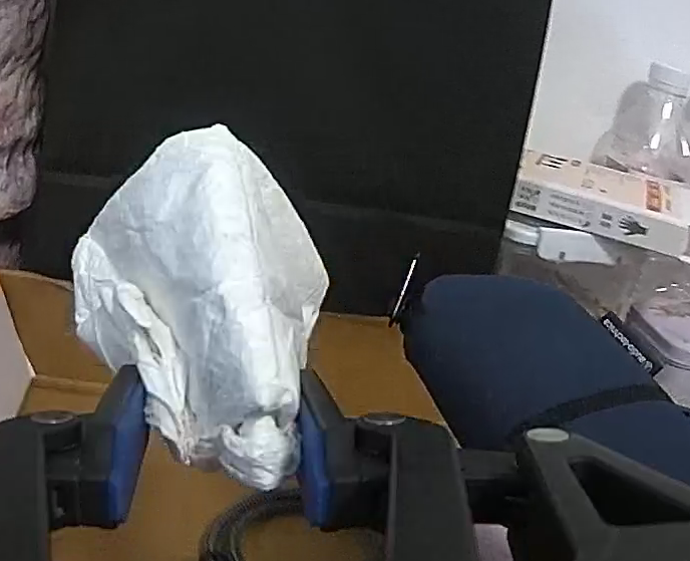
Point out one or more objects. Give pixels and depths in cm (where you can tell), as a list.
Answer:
- open cardboard box (63, 335)
- black paper bag (305, 33): 35.6 cm
- coiled black cable (275, 547)
- crumpled white tissue (199, 270): 13.6 cm

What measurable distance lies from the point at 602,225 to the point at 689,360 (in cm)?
12.4

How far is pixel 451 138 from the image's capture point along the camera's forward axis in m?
0.385

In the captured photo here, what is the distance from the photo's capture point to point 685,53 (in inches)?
20.34

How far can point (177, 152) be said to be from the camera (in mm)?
154

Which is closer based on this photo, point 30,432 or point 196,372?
point 30,432

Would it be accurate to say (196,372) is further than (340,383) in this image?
No

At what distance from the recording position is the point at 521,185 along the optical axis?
431 mm

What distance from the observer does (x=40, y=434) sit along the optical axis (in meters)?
0.095

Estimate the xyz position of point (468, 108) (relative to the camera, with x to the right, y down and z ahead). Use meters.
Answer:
(0.066, -0.087, 0.378)

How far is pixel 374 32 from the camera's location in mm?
359

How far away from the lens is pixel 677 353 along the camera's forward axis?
46.3 cm

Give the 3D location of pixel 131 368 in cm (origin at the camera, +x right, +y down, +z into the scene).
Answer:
(-3.8, 1.6, 13.2)

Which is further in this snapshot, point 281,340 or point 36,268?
point 36,268

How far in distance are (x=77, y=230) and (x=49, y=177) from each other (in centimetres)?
3.2

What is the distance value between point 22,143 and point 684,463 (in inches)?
13.58

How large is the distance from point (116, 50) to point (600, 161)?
14.12 inches

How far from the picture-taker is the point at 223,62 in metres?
0.355
